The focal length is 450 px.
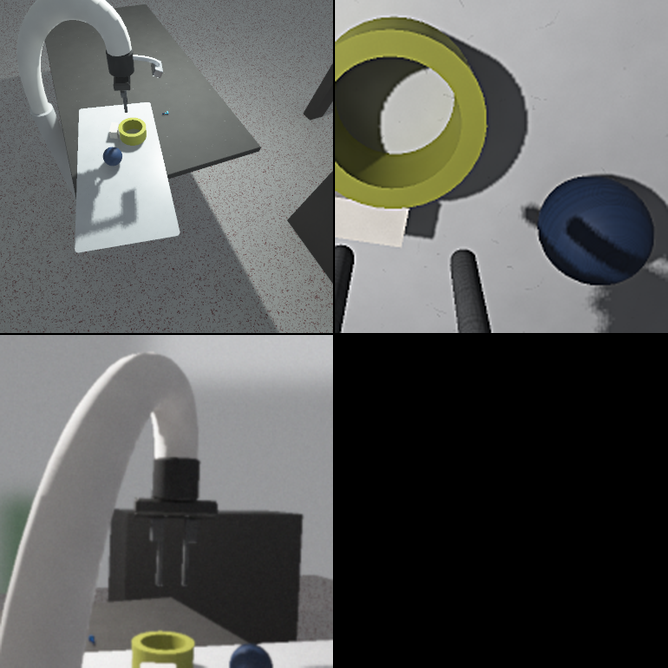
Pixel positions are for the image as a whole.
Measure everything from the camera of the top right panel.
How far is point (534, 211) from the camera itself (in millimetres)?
333

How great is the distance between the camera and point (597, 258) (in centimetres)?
27.4

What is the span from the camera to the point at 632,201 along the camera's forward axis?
28.4 centimetres

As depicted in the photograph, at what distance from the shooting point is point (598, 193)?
282 mm

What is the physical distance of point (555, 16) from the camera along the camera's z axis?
0.275 meters

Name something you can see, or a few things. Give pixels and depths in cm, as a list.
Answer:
- ball (595, 230): 27.3 cm
- block (361, 220): 27.4 cm

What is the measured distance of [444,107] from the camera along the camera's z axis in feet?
0.942

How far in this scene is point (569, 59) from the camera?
0.947ft

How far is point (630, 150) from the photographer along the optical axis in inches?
12.76
